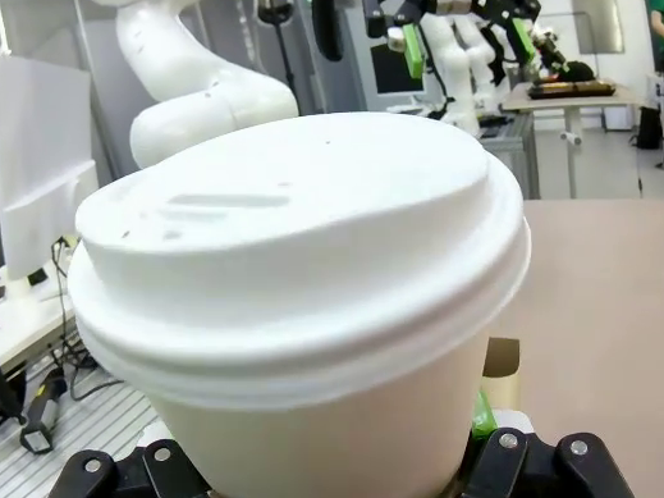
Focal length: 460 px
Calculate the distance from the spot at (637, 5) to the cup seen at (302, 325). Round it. About 246 inches.
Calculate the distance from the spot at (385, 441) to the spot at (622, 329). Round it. About 14 inches.
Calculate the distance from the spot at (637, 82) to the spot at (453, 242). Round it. About 242 inches.
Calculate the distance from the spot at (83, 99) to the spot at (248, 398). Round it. About 48 inches.
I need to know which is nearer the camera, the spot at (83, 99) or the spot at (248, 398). The spot at (248, 398).
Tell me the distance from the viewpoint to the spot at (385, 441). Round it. About 3 inches.
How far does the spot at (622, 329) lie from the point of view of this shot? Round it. About 14 inches.
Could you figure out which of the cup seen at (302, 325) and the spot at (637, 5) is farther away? The spot at (637, 5).
